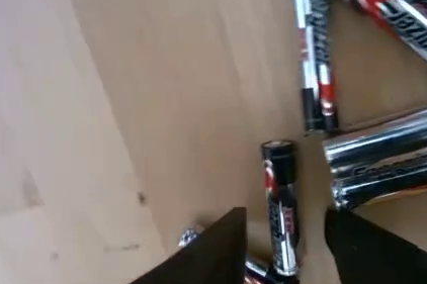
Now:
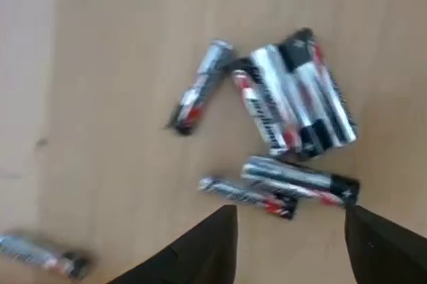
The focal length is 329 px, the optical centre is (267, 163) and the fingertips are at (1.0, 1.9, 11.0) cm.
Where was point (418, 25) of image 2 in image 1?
out of view
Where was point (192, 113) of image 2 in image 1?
[329, 94]
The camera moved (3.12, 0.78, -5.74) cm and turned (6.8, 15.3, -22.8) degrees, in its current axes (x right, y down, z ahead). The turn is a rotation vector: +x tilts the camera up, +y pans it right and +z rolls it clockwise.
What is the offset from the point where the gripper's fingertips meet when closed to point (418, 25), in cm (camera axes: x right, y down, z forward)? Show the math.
In image 1: out of view, so can't triangulate
Depth ≈ 13.9 cm
Right of the camera = (x - centre x) × depth / focal length = (418 - 267) × 13.9 / 329 = 6.4 cm
Down from the camera = (y - centre y) × depth / focal length = (25 - 163) × 13.9 / 329 = -5.8 cm
From the fingertips = (right, down, depth) - fingertips = (6.4, -5.8, 13.9) - (1.0, 1.9, 11.0) = (5.4, -7.7, 2.9) cm
Between the fingers? no
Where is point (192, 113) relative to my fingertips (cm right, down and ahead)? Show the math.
In image 1: (329, 94)
Lens distortion: small
Corrected for the turn = (329, 94) rotated by (-6.8, -15.3, 22.8) degrees = (256, 145)
Parallax in x = 256 - 192 = 64 px
Pixels from centre = 256 - 267 = -11 px
Depth = (focal length × move right - pixels from centre × move ahead) / parallax = (329 × 3.12 - (-11) × (-5.74)) / 64 = (1026.48 - 63.14) / 64 = 963.34 / 64 = 15.1 cm
Right of the camera = (x - centre x) × depth / focal length = (192 - 267) × 15.1 / 329 = -3.4 cm
Down from the camera = (y - centre y) × depth / focal length = (113 - 163) × 15.1 / 329 = -2.3 cm
From the fingertips = (right, down, depth) - fingertips = (-3.4, -2.3, 15.1) - (1.0, 1.9, 11.0) = (-4.4, -4.2, 4.1) cm
Between the fingers? no
